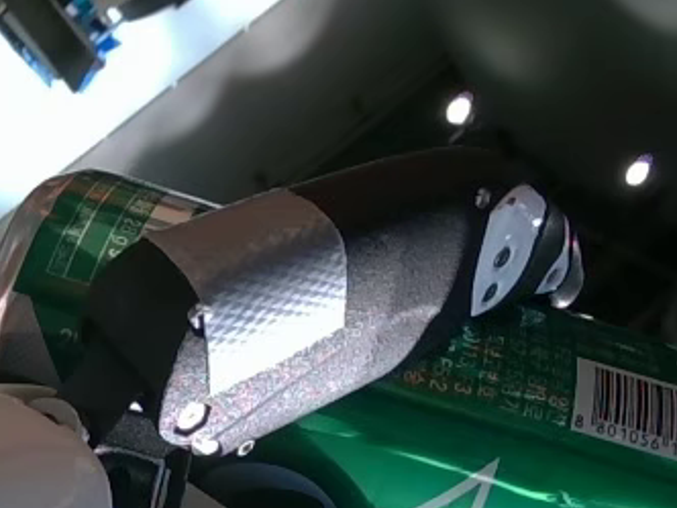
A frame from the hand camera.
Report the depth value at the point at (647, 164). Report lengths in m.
4.12 m
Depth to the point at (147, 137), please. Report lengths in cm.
512 cm
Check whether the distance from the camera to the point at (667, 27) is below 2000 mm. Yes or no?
no
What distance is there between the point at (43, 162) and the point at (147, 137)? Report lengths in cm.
66 cm
